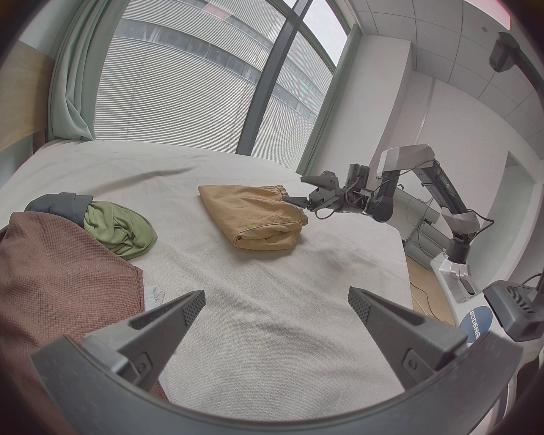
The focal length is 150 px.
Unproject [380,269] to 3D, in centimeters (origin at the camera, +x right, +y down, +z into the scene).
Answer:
(33.0, 15.9, 39.6)

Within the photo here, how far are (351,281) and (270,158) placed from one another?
1679mm

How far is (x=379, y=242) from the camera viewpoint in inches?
23.11

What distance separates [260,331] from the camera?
0.170 meters

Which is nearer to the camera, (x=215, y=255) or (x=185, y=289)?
(x=185, y=289)

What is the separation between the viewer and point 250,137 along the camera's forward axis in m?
1.381

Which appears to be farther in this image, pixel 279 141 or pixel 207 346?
pixel 279 141

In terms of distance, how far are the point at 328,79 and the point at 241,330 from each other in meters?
2.568

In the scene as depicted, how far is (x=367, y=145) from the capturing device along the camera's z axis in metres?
1.667

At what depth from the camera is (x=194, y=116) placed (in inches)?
38.28

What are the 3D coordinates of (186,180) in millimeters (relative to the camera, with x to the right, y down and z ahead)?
(-284, -123, 463)

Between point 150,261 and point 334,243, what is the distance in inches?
17.74

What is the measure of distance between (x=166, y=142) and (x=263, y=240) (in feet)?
3.815

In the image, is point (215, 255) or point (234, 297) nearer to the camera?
point (234, 297)

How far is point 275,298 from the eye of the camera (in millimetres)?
225

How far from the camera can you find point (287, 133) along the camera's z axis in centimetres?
168.7

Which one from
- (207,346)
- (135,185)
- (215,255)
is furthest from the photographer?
(135,185)

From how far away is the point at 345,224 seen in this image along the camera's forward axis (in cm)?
61.5

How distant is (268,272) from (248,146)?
1.423 metres

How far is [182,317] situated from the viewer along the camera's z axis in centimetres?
6.7

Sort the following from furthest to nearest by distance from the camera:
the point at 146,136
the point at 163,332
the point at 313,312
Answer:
1. the point at 146,136
2. the point at 313,312
3. the point at 163,332

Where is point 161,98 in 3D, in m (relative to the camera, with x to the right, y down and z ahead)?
(-0.747, -0.795, 0.726)

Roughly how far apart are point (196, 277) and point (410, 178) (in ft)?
9.414
